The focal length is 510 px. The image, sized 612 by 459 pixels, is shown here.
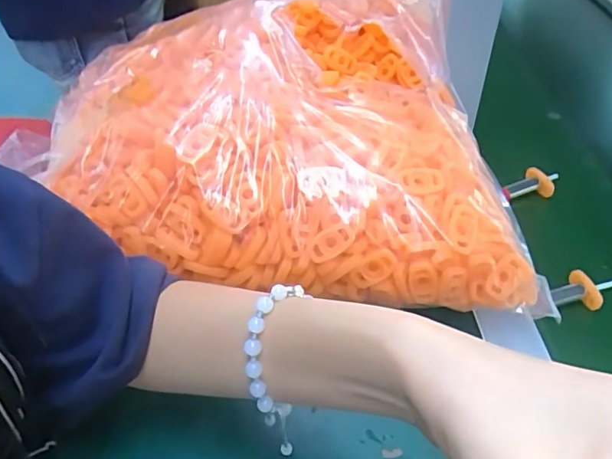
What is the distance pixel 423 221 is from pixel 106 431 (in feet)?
0.824

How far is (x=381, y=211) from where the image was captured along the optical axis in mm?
336

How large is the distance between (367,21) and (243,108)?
5.31 inches

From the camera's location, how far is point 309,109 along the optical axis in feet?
1.173

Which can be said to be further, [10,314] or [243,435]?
[243,435]

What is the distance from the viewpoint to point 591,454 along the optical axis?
0.490 ft

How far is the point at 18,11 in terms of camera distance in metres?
0.586

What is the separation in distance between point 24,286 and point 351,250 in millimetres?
190

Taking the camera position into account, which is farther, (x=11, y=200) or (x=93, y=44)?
(x=93, y=44)

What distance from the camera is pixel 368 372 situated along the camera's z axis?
0.678 ft

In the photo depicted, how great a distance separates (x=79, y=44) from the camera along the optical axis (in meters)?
0.595

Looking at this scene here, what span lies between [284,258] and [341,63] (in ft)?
0.613

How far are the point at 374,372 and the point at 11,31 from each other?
628 mm

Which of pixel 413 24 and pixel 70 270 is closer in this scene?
pixel 70 270

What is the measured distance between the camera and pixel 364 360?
0.207m

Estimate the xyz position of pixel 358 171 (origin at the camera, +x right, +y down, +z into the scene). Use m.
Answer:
(0.035, -0.038, 0.337)

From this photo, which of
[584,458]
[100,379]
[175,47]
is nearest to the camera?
[584,458]

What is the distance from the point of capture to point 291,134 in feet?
1.163

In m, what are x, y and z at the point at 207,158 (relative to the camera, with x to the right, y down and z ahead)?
(-0.065, -0.047, 0.336)

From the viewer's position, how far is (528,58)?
0.977 metres

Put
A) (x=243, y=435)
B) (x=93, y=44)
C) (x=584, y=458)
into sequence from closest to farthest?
1. (x=584, y=458)
2. (x=243, y=435)
3. (x=93, y=44)

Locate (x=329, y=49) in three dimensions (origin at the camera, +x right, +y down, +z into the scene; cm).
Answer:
(2.0, -15.2, 42.8)

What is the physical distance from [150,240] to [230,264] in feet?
0.181
